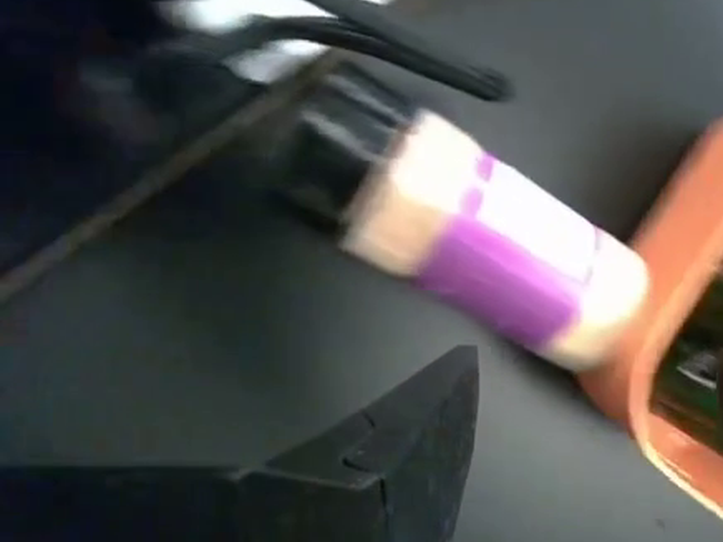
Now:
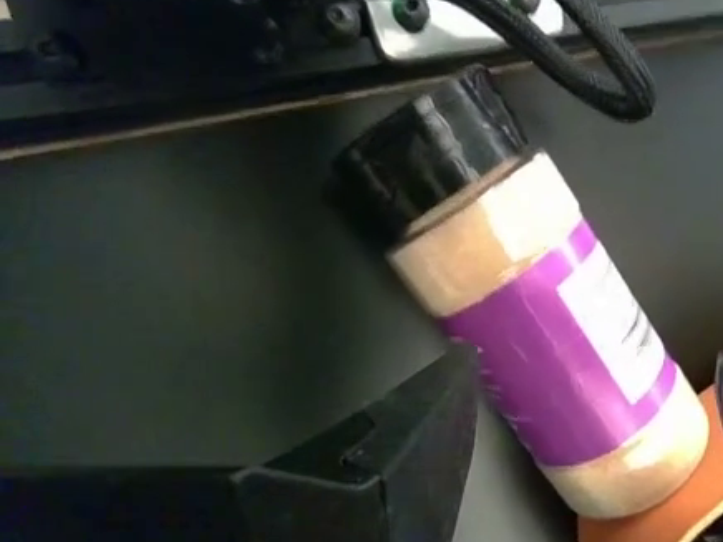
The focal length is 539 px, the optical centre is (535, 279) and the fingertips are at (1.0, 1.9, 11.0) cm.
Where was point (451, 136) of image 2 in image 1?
[349, 135]
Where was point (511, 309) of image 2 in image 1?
[457, 252]
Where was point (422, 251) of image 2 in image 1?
[364, 232]
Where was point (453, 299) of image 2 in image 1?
[406, 259]
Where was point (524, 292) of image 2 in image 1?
[462, 235]
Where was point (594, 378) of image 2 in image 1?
[545, 277]
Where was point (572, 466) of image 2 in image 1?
[555, 341]
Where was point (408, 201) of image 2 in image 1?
[335, 199]
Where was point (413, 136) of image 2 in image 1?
[316, 148]
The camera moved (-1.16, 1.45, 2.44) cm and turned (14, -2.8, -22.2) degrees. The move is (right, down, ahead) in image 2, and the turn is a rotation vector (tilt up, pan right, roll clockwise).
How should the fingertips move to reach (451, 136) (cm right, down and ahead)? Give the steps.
Match in image 1: (349, 135)
Lens distortion: small
With the camera's turn undone = (349, 135) rotated by (-14, 2.8, 22.2) degrees = (425, 217)
Parallax in y = 217 - 136 = 81 px
Pixels from centre = 217 - 279 = -62 px
Depth = (focal length × move down - pixels from centre × move ahead) / parallax = (539 × 1.45 - (-62) × 2.44) / 81 = (781.55 - (-151.28)) / 81 = 932.83 / 81 = 11.5 cm
Right of the camera = (x - centre x) × depth / focal length = (451 - 535) × 11.5 / 539 = -1.8 cm
Down from the camera = (y - centre y) × depth / focal length = (136 - 279) × 11.5 / 539 = -3.1 cm
Offset = (right, down, depth) - fingertips = (-1.8, -3.1, 11.5) - (1.0, 1.9, 11.0) = (-2.8, -5.0, 0.5) cm
Between the fingers? no
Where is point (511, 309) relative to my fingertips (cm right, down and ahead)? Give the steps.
Match in image 1: (457, 252)
Lens distortion: small
With the camera's turn undone = (457, 252) rotated by (-14, 2.8, 22.2) degrees = (473, 359)
Parallax in y = 359 - 309 = 50 px
Pixels from centre = 359 - 279 = 80 px
Depth = (focal length × move down - pixels from centre × move ahead) / parallax = (539 × 1.45 - 80 × 2.44) / 50 = (781.55 - 195.2) / 50 = 586.35 / 50 = 11.7 cm
Right of the camera = (x - centre x) × depth / focal length = (511 - 535) × 11.7 / 539 = -0.5 cm
Down from the camera = (y - centre y) × depth / focal length = (309 - 279) × 11.7 / 539 = 0.7 cm
Offset = (right, down, depth) - fingertips = (-0.5, 0.7, 11.7) - (1.0, 1.9, 11.0) = (-1.5, -1.2, 0.7) cm
Between the fingers? maybe
